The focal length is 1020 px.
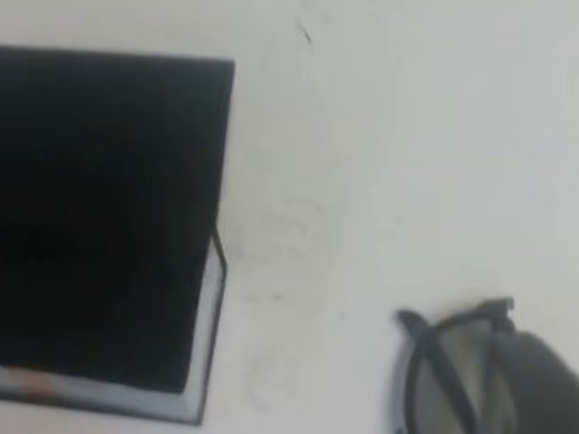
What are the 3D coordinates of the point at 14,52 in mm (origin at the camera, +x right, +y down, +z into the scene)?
(-115, -68, 422)

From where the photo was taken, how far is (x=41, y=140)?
0.41 metres

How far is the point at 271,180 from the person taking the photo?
1.474ft

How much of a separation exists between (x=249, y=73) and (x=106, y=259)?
128 mm

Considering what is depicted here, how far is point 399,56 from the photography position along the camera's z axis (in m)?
0.47

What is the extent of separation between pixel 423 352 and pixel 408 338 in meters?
0.01

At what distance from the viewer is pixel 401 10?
1.567ft

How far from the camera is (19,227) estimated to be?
0.40 metres

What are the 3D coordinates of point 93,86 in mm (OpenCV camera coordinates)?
(-80, -53, 413)

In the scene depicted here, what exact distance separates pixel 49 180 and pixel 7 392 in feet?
0.29

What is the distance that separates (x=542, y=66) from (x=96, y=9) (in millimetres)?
210

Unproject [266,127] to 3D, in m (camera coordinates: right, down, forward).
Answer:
(-0.010, -0.041, 0.460)

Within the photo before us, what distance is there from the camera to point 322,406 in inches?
16.02

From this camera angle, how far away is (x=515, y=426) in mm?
95

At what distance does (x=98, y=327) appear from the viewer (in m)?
0.38

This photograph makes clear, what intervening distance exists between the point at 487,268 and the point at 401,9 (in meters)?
0.13

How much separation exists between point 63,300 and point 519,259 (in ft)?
0.61

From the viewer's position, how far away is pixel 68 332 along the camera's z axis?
0.38 m
